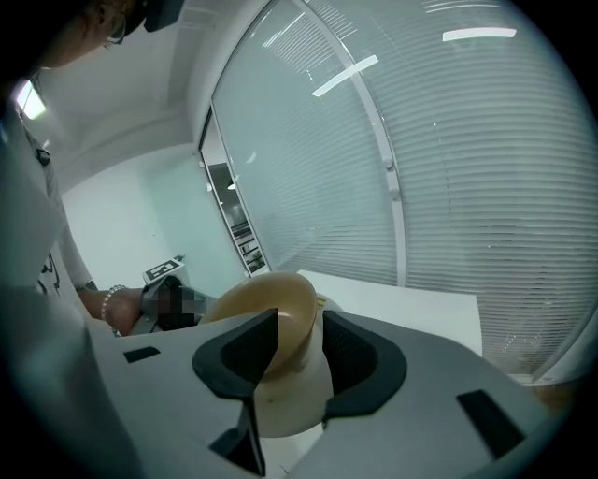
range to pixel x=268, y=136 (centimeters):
66.5
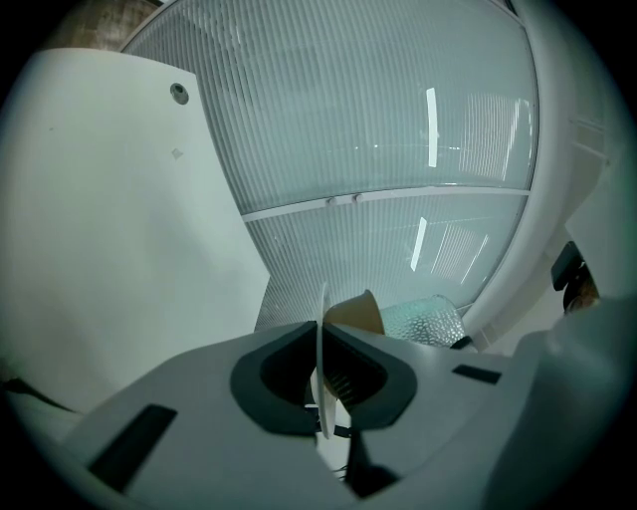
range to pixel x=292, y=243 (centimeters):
66.5
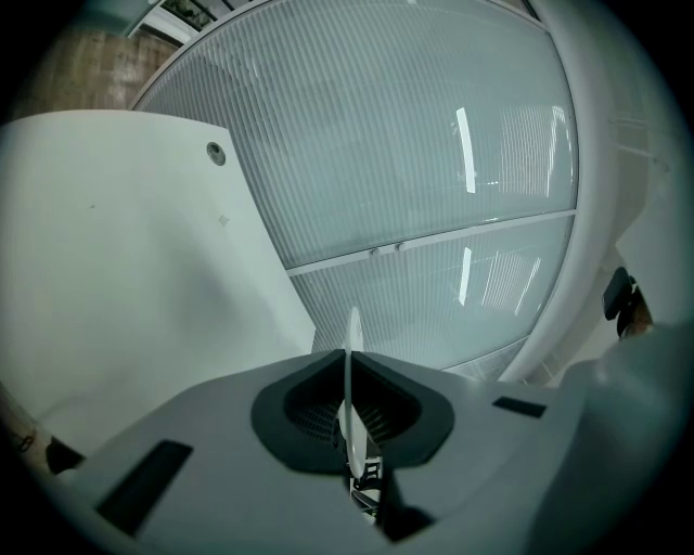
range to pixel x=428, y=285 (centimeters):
70.3
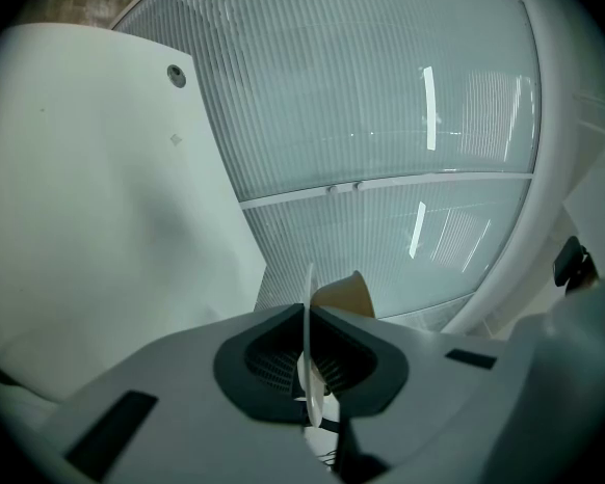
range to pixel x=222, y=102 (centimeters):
37.0
